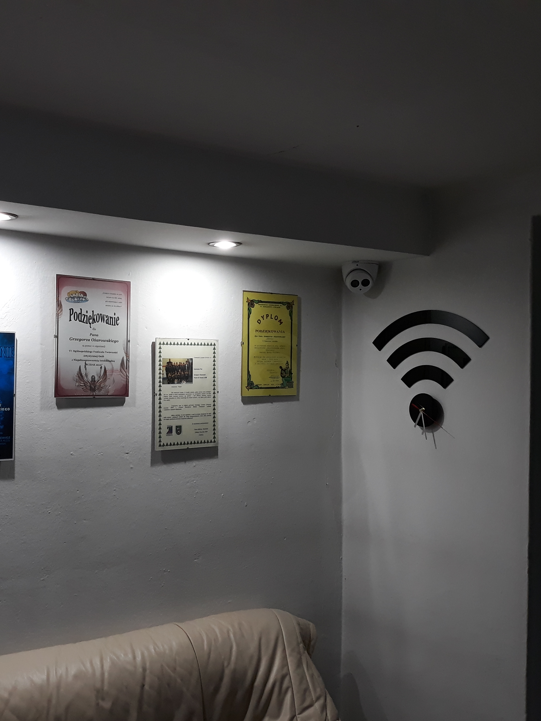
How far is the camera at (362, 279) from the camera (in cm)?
224.5
